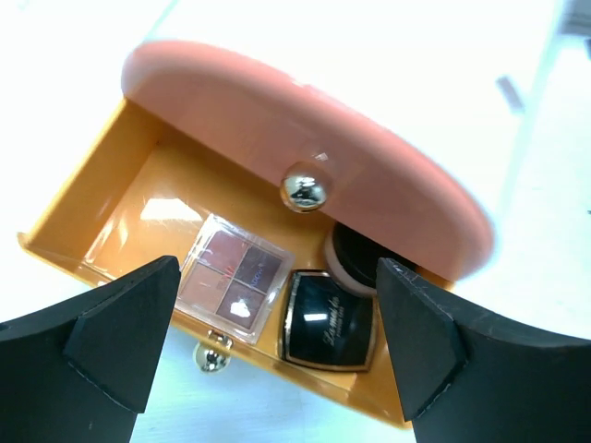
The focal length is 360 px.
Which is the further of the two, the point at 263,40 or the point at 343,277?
the point at 343,277

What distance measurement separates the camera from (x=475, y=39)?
148mm

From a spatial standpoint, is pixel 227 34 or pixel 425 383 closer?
pixel 425 383

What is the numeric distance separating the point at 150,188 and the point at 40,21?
0.265 m

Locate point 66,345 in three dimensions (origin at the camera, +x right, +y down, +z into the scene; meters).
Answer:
(-0.048, 0.026, 0.077)

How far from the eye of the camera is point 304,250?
0.265 meters

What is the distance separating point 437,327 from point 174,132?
232 mm

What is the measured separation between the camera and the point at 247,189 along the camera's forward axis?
269mm

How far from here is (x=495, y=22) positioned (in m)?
0.153

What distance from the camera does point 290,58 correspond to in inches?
5.04

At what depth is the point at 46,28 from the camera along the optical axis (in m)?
0.366

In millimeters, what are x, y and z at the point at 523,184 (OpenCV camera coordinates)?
(290, -50, 443)

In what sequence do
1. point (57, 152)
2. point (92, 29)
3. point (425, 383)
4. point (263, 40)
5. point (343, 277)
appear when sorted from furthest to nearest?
point (92, 29) → point (57, 152) → point (343, 277) → point (263, 40) → point (425, 383)

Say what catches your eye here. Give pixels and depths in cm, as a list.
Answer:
- black square compact (329,319): 24.7 cm
- metal knob (304,187): 15.7 cm
- rose palette (230,279): 25.2 cm
- open orange-yellow drawer (112,198): 23.3 cm
- round dark compact (358,258): 23.2 cm

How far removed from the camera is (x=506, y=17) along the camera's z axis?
0.509 feet

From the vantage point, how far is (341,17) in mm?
135

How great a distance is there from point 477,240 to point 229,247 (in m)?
0.160

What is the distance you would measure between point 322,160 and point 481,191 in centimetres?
6.4
